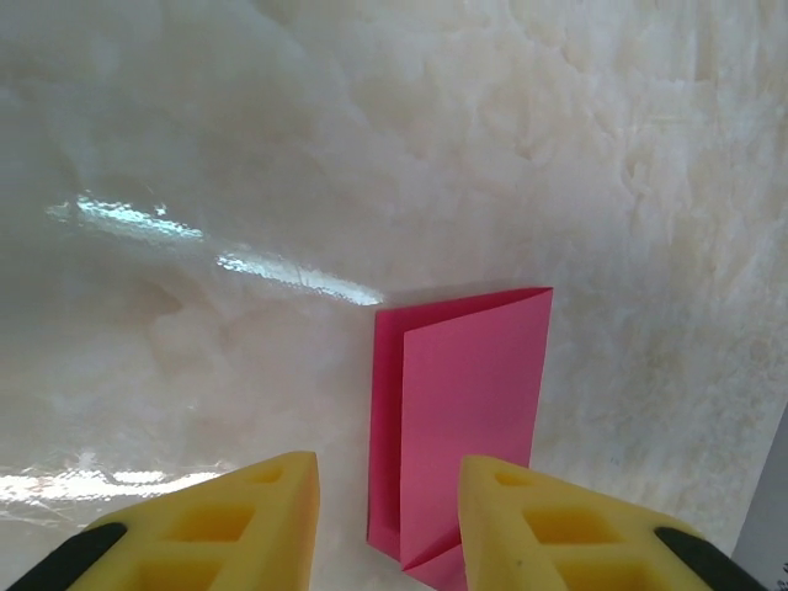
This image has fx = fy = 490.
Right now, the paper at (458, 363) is 85mm from the gripper tips.
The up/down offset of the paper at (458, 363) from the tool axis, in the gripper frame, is 25mm down.
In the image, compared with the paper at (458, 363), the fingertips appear lower.
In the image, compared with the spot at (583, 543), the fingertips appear higher.
